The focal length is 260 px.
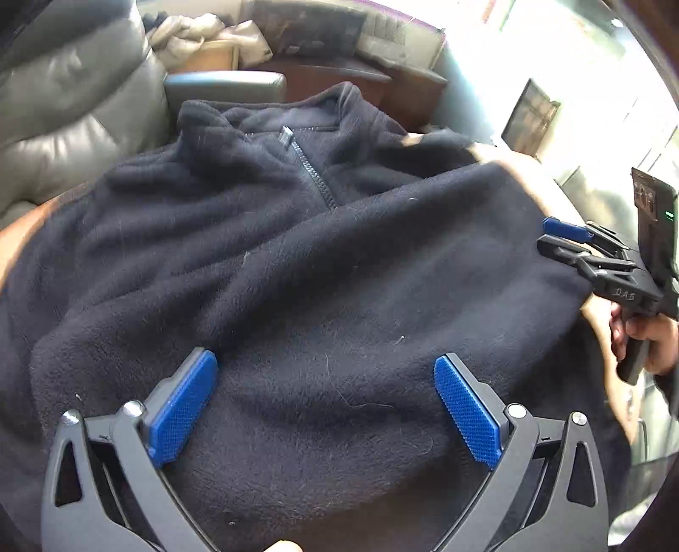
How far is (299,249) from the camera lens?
0.469 ft

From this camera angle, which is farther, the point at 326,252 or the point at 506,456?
the point at 326,252

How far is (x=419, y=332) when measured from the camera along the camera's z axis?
5.46 inches

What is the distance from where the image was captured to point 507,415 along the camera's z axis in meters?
0.061

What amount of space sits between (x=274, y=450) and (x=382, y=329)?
8.5 centimetres

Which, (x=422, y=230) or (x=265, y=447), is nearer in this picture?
(x=265, y=447)

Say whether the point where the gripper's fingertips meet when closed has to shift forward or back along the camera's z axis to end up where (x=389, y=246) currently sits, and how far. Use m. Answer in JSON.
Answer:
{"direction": "forward", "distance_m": 0.033}

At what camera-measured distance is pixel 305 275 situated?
145 millimetres

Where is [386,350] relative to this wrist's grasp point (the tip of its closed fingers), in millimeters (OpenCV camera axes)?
(29, 1, 2)

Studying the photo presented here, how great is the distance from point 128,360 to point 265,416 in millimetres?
83

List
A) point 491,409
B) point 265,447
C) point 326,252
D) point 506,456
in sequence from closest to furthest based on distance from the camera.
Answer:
point 506,456
point 491,409
point 265,447
point 326,252

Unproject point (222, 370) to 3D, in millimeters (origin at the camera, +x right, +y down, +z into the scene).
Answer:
(-58, 46, 124)

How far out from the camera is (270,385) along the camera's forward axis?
12.0cm

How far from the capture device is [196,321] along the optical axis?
133 mm

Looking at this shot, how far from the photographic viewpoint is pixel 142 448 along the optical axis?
4.3 cm

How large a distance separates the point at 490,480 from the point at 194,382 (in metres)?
0.101

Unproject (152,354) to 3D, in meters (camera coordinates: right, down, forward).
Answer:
(-0.101, 0.041, 0.118)

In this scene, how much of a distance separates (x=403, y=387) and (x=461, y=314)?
6.1 cm

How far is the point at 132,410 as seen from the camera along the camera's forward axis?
0.057 m

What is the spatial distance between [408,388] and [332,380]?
37mm

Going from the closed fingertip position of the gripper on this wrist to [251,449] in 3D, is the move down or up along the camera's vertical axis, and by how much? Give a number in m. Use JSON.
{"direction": "down", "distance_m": 0.044}

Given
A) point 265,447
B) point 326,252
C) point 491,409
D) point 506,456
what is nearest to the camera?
point 506,456

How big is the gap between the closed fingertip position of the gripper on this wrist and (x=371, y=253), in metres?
0.064

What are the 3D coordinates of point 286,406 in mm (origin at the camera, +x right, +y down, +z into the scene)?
(-22, 60, 115)

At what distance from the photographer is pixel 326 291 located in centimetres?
15.1

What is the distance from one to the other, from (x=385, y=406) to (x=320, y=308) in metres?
0.065
